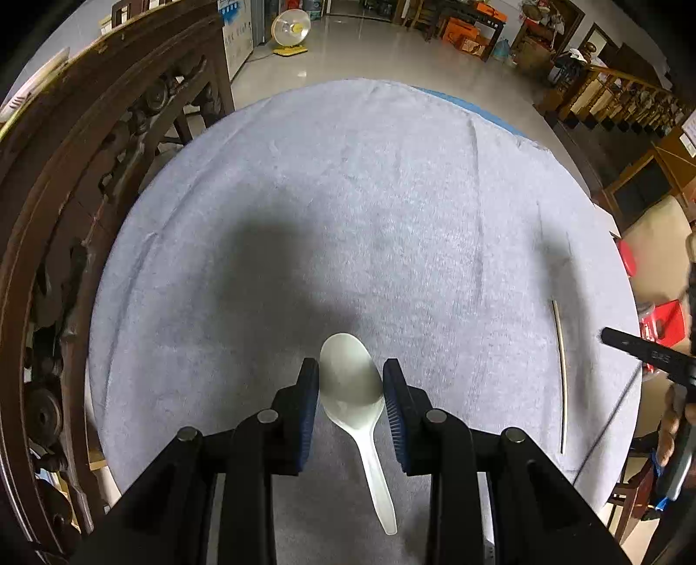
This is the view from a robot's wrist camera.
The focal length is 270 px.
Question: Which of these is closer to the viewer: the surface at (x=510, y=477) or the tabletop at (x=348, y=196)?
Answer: It's the surface at (x=510, y=477).

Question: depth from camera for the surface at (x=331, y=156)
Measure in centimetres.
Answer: Close to 28.4 centimetres.

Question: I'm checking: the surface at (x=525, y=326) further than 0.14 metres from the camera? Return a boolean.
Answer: True

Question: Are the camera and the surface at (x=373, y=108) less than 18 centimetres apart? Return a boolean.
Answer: False

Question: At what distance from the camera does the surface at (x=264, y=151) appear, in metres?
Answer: I'd estimate 0.276 metres.

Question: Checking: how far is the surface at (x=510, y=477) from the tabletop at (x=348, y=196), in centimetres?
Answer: It comes to 27.1 centimetres.

